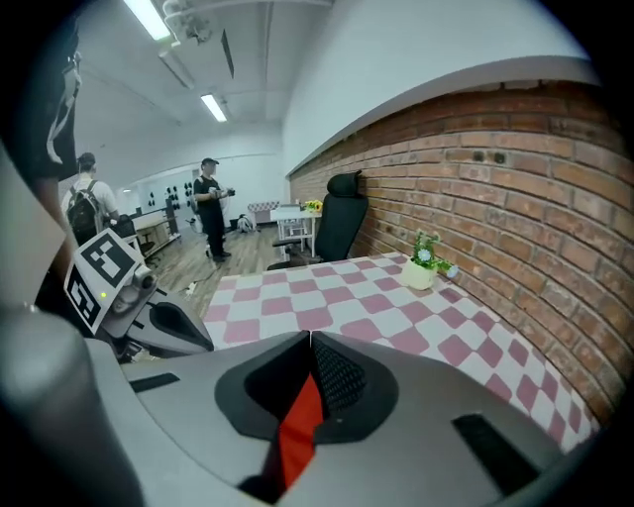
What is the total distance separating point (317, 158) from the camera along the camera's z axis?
1610 mm

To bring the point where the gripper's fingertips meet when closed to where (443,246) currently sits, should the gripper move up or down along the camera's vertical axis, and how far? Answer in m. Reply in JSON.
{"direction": "up", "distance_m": 0.102}

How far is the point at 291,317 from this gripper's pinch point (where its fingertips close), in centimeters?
26.2

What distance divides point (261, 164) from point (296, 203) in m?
1.967

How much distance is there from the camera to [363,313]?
35.4 cm

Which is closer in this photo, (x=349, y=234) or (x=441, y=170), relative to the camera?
(x=441, y=170)

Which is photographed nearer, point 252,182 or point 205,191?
point 205,191

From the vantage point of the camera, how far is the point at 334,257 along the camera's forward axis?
1005mm

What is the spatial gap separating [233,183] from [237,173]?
299mm

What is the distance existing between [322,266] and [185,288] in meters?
2.047

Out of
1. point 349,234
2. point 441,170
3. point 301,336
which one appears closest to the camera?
point 301,336

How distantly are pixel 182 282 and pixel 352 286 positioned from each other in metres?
2.375

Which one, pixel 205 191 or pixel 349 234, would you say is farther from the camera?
pixel 205 191

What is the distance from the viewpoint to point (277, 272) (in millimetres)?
541

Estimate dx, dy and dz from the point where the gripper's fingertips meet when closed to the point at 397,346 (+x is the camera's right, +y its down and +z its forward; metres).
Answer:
(0.183, 0.128, 0.155)

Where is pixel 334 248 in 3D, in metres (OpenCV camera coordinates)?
(0.144, -0.076, 1.010)

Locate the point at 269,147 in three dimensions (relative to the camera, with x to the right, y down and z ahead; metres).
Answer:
(-1.186, -3.088, 3.466)

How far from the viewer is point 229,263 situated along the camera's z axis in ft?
7.340

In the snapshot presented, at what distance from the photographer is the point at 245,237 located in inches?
137.13

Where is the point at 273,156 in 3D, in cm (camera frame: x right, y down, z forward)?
(-108.3, -282.8, 359.5)

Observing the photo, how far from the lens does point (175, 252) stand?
2804 millimetres

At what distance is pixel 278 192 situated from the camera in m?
3.984

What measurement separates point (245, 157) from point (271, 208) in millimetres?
1633

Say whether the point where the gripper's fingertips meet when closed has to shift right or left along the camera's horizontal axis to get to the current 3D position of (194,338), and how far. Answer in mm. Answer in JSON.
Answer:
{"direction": "left", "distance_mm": 152}

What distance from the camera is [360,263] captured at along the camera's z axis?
58.9cm

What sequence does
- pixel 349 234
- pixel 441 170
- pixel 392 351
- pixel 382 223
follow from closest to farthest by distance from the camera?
1. pixel 392 351
2. pixel 441 170
3. pixel 382 223
4. pixel 349 234

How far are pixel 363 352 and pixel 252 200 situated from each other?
457.7 cm
